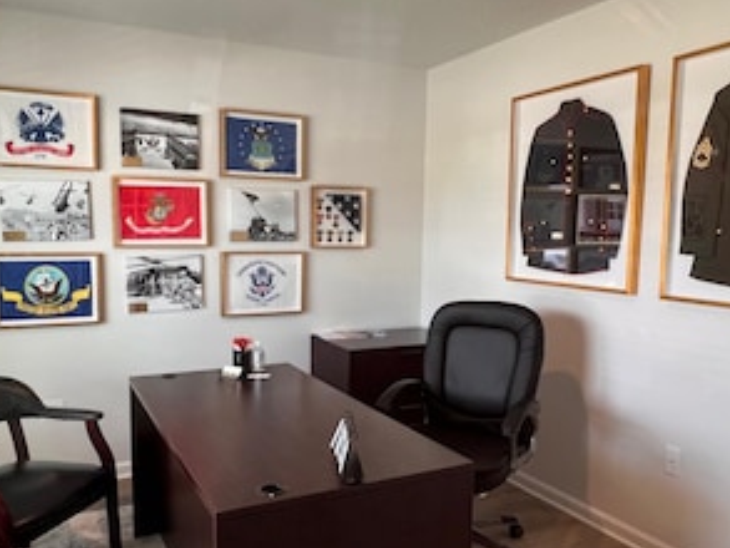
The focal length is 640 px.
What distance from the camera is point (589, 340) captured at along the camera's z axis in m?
3.07

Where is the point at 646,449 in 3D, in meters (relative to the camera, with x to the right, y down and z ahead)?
(1.22, 0.77, 2.76)

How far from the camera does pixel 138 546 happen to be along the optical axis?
2.71m

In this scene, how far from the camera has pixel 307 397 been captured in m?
2.48

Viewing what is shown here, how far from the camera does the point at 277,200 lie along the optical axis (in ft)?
12.3

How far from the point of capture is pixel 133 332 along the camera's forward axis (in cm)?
345

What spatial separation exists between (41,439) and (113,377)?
46 centimetres

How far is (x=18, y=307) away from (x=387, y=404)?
191 centimetres

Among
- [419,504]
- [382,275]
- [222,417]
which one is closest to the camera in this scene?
[419,504]

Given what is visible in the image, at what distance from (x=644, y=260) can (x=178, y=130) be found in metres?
2.42

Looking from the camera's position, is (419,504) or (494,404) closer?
(419,504)

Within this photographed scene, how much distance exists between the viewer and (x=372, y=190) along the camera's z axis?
4.03 metres

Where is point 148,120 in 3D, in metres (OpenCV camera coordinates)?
(-1.14, -0.79, 3.39)

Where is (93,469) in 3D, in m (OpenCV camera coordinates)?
(-1.07, 0.78, 2.48)

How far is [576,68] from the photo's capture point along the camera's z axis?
308 cm

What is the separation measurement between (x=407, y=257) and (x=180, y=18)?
193cm

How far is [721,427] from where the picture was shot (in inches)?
96.8

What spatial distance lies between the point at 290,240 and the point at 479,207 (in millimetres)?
1125

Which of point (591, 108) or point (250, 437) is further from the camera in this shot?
point (591, 108)

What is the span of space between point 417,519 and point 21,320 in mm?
2417

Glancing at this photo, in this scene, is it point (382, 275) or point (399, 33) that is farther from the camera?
point (382, 275)

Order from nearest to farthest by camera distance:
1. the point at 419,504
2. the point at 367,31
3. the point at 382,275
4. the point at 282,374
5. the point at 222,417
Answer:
the point at 419,504
the point at 222,417
the point at 282,374
the point at 367,31
the point at 382,275

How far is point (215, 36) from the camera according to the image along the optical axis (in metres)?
3.49
